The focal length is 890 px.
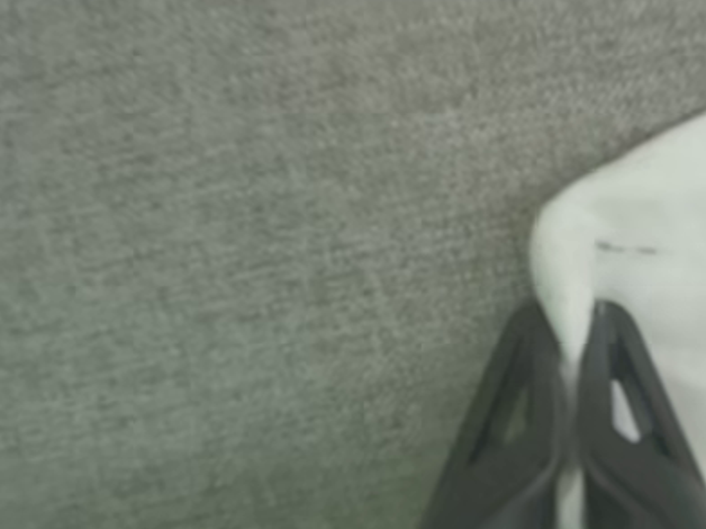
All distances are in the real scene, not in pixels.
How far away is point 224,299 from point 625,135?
0.162 ft

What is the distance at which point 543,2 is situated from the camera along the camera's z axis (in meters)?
0.10

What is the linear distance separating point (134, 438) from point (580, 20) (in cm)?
7.0

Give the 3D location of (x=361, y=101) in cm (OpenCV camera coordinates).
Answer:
(0.1, -1.9, 10.2)

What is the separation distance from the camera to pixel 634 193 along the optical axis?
0.10 metres

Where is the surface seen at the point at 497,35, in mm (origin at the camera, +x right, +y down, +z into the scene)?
(16, -26, 100)

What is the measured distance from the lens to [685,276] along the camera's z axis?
0.10 m

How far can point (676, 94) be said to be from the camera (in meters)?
0.10

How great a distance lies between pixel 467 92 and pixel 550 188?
0.01 meters

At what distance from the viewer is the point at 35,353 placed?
0.11 m

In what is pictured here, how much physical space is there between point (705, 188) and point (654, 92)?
0.50 inches

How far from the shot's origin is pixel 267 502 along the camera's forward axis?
10.4 cm

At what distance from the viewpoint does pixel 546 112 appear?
0.10 metres

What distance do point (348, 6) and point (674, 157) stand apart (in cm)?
4.1

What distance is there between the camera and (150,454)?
0.10 meters

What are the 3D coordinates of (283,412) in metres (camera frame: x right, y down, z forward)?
(-0.008, 0.017, 0.103)

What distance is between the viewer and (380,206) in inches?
4.00

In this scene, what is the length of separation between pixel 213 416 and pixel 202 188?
0.085ft
